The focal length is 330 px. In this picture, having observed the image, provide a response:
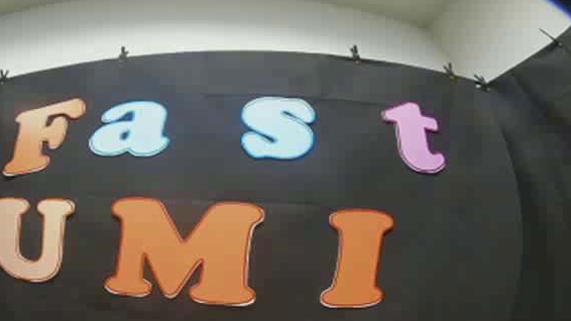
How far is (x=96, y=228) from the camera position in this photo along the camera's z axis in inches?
24.48

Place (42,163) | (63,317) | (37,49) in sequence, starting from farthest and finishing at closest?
(37,49) > (42,163) > (63,317)

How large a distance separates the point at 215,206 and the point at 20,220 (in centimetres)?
49.4

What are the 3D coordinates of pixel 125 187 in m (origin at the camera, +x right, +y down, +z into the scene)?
(-0.347, 0.060, 0.662)

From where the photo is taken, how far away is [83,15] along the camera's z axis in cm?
88.8

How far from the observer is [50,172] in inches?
25.69

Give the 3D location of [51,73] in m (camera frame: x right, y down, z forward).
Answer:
(-0.625, -0.330, 0.751)

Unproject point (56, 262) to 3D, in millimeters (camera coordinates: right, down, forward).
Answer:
(-512, 254, 583)

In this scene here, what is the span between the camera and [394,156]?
0.77 metres

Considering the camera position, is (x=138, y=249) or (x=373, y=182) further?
(x=373, y=182)

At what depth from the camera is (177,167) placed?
2.267ft

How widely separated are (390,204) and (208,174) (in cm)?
41.8

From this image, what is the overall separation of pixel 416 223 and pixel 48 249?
0.87 m

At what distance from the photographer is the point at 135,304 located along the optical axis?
579mm

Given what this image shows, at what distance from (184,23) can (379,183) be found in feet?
2.44

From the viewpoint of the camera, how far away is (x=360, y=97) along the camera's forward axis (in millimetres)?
814

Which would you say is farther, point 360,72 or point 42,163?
point 360,72

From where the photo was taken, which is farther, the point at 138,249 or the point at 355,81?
the point at 355,81

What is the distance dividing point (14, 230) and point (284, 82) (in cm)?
79.5

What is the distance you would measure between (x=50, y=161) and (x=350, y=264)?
0.76 metres

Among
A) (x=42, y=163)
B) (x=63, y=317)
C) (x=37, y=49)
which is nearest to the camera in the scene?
(x=63, y=317)

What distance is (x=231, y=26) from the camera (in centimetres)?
91.7

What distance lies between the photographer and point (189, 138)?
717 mm
